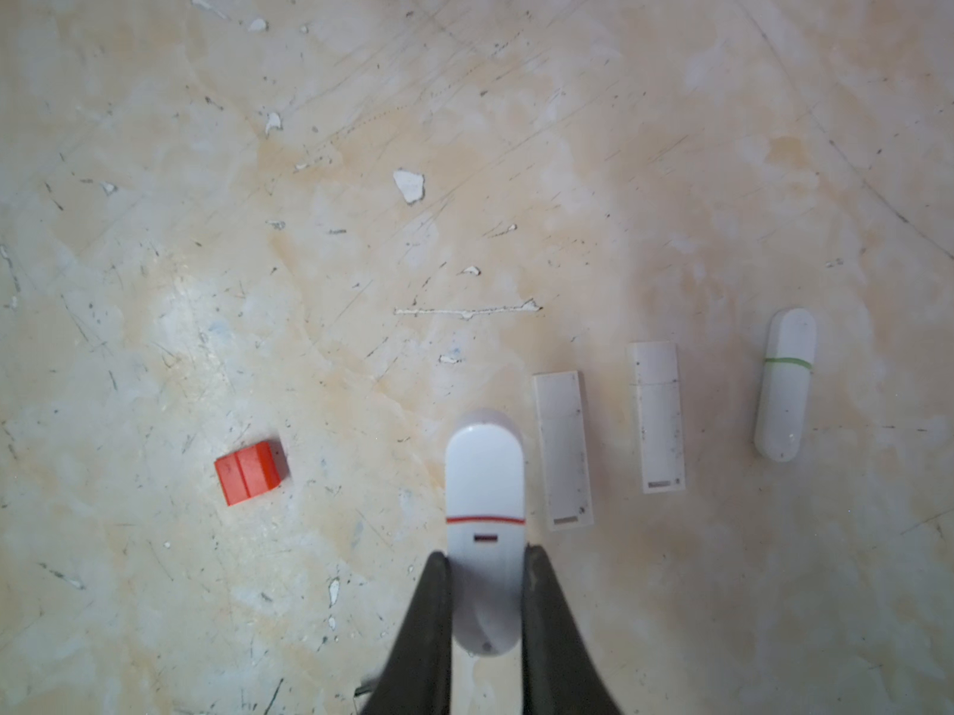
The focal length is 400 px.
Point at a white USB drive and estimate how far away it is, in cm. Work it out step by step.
Pixel: (485, 483)
Edge pixels: (446, 535), (525, 533)
Apparent span = √((525 - 446)² + (535 - 533)²) = 79 px
Real span ≈ 1.8 cm
Depth = focal length × real span / apparent span = 400 × 1.8 / 79 = 9.1 cm
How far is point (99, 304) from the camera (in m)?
0.145
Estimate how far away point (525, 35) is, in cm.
16.7
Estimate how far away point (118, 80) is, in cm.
14.8
